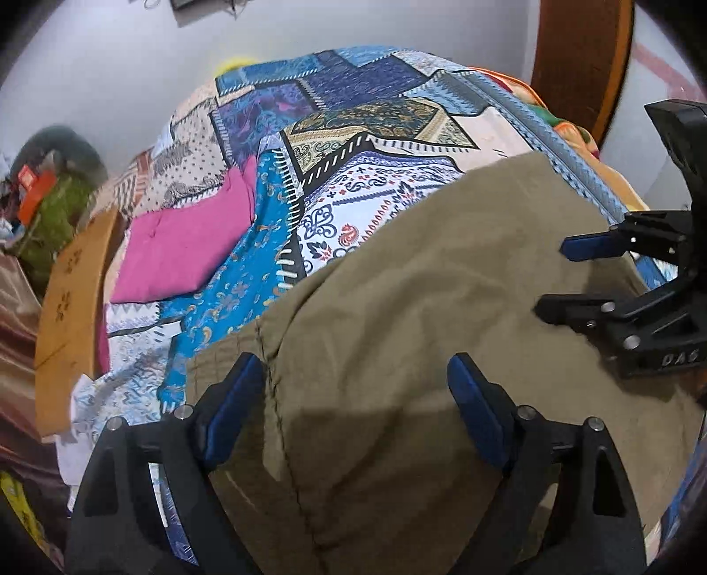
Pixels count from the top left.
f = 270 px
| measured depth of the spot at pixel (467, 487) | 7.3 centimeters |
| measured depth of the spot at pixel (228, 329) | 18.0 centimeters |
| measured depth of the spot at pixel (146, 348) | 21.6 centimeters |
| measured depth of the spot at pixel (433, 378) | 10.0 centimeters |
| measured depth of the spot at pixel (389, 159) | 22.4 centimeters |
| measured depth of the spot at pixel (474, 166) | 25.0 centimeters |
